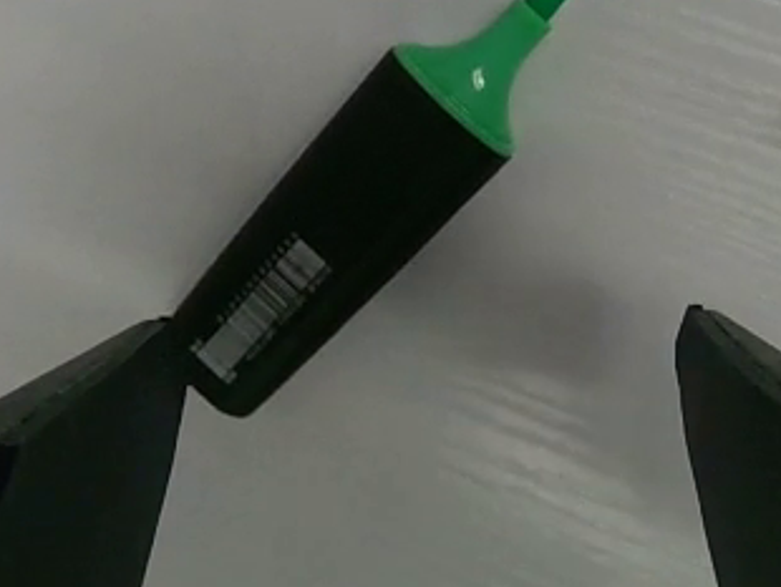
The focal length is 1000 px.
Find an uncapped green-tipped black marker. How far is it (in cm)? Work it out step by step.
Position in the image: (346, 225)
Edge pixels: (325, 129), (432, 236)
Size in pixels = sqrt((432 - 325)^2 + (236 - 129)^2) = 151 px
Physical size ≈ 2.6 cm
Distance from the camera = focal length * physical size / size in pixels = 1000 * 2.6 / 151 = 17.2 cm
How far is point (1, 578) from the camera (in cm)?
9.2
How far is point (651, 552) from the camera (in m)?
0.19
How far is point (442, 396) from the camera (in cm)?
19.0
